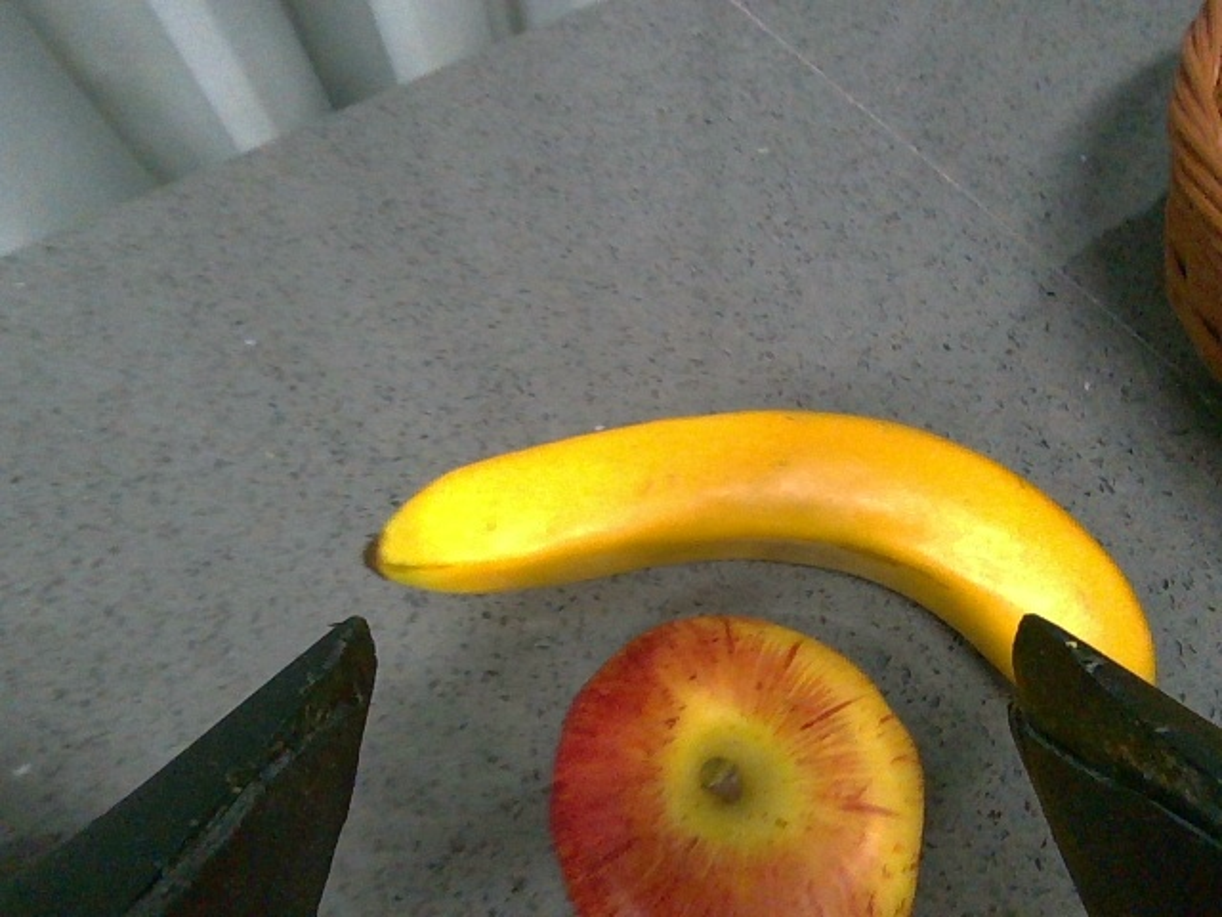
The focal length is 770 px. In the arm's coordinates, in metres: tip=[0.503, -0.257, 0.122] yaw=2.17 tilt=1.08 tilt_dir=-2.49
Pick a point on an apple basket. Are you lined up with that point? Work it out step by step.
Apple basket: at (1190, 304)
Spot straight below the gripper: (680, 705)
Gap right in the picture ~ 0.154 m
Gap up in the picture ~ 0.123 m
Picture right, in the arm's axes = (cos(yaw), sin(yaw)) = (cos(2.17), sin(2.17)) = (-0.564, 0.826)
Picture up, in the arm's axes = (-sin(yaw), cos(yaw)) = (-0.826, -0.564)
Move = gap right * picture right + gap up * picture up = 0.154 * (-0.564, 0.826) + 0.123 * (-0.826, -0.564) = (-0.188, 0.058) m
New position = tip + move = (0.503, -0.257) + (-0.188, 0.058) = (0.315, -0.199) m
Distance to move = sqrt((-0.188)**2 + 0.058**2) = 0.197 m
Lined up (within 0.02 m)? 0.197 >= 0.02, so no
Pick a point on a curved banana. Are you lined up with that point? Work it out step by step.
Curved banana: at (881, 501)
Spot straight below the gripper: (680, 705)
Gap right in the picture ~ 0.049 m
Gap up in the picture ~ 0.052 m
Picture right, in the arm's axes = (cos(yaw), sin(yaw)) = (cos(2.17), sin(2.17)) = (-0.564, 0.826)
Picture up, in the arm's axes = (-sin(yaw), cos(yaw)) = (-0.826, -0.564)
Move = gap right * picture right + gap up * picture up = 0.049 * (-0.564, 0.826) + 0.052 * (-0.826, -0.564) = (-0.071, 0.011) m
New position = tip + move = (0.503, -0.257) + (-0.071, 0.011) = (0.432, -0.246) m
Distance to move = sqrt((-0.071)**2 + 0.011**2) = 0.072 m
Lined up (within 0.02 m)? 0.072 >= 0.02, so no
